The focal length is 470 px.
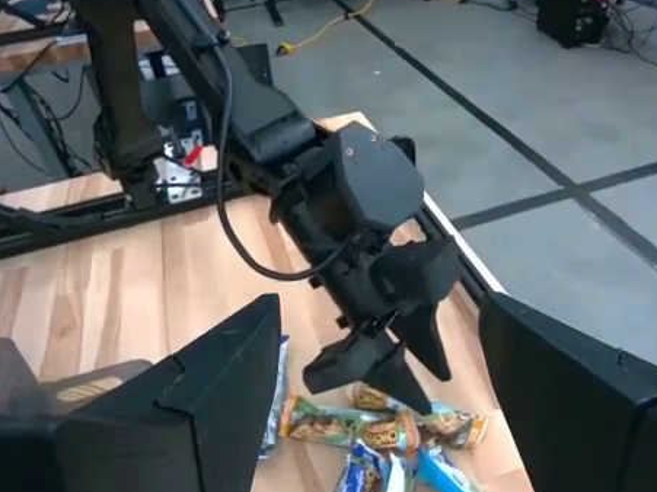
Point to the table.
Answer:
(458, 364)

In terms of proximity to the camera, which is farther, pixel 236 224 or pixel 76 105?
pixel 76 105

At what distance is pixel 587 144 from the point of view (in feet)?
7.381

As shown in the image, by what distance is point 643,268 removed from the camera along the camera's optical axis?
1645mm

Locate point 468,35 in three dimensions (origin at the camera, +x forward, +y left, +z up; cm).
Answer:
(348.1, -105.0, 157.9)

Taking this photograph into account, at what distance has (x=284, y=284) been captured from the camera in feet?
1.974

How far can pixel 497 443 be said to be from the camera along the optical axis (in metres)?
0.425

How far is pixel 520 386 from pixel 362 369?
249mm

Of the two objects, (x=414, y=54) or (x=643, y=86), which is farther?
(x=414, y=54)

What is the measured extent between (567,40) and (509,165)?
1.587 meters

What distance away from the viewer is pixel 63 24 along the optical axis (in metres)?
1.506

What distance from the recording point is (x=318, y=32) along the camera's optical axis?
3.849 meters

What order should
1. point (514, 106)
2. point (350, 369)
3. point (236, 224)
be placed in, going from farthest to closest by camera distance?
point (514, 106) → point (236, 224) → point (350, 369)

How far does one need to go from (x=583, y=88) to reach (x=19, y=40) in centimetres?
274.3

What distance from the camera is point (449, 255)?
35.9 cm

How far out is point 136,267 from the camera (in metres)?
0.659

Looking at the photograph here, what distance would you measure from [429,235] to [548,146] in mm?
1948

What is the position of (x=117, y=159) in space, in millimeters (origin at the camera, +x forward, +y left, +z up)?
(645, 283, 117)
